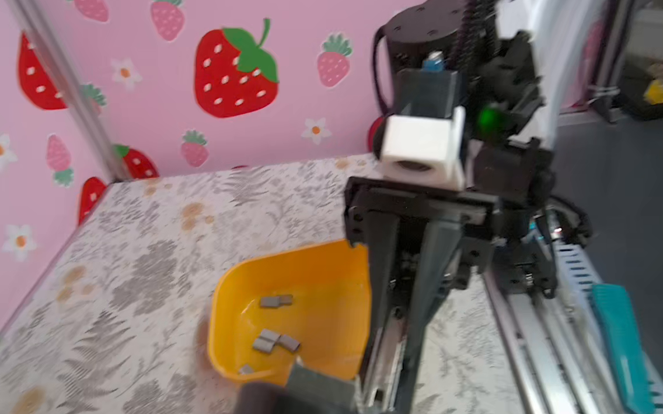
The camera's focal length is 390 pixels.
What's the range from the camera to the surface at (650, 411)? Answer in a sentence.
=> From the lens, the surface at (650, 411) is about 38 centimeters away.
Which is more close to camera, the surface at (285, 0) or the yellow bowl at (239, 326)? Answer in a sentence.
=> When the surface at (285, 0) and the yellow bowl at (239, 326) are compared by distance to the camera, the closer is the yellow bowl at (239, 326).
How far off is the staples at (269, 342) from the yellow bowl at (239, 326)? Answer in a sentence.
=> The yellow bowl at (239, 326) and the staples at (269, 342) sit about 5 centimeters from each other.
whats closer to the camera the surface at (400, 355) or the staples at (269, 342)
Answer in a sentence.
=> Depth-wise, of the surface at (400, 355) and the staples at (269, 342), the nearer is the surface at (400, 355).
What is the distance between the camera and the surface at (325, 184)? Answer in a sentence.
=> Measured from the camera, the surface at (325, 184) is 74 centimeters away.
Which is nearer in depth, the surface at (124, 370) or the surface at (628, 100)? Answer in a sentence.
=> The surface at (124, 370) and the surface at (628, 100) differ in depth, and the closer of them is the surface at (124, 370).
